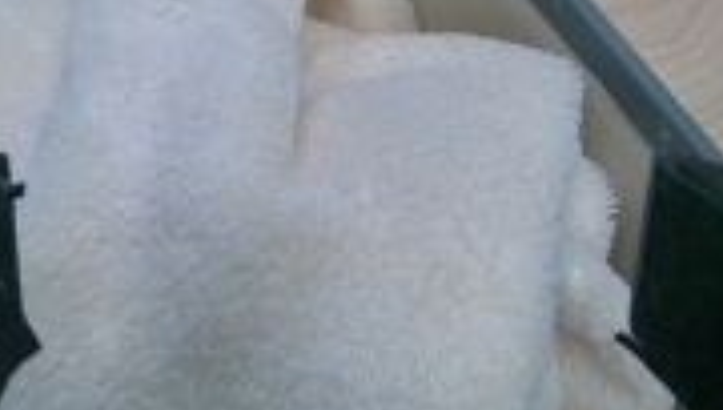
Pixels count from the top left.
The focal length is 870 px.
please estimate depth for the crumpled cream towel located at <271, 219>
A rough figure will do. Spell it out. Fourteen centimetres
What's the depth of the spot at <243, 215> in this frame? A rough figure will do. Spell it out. Fourteen centimetres
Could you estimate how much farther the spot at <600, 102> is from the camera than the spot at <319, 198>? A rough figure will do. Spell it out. Six centimetres
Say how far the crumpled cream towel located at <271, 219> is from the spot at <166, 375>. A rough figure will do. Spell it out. Three centimetres
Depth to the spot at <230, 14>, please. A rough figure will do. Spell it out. Seventeen centimetres
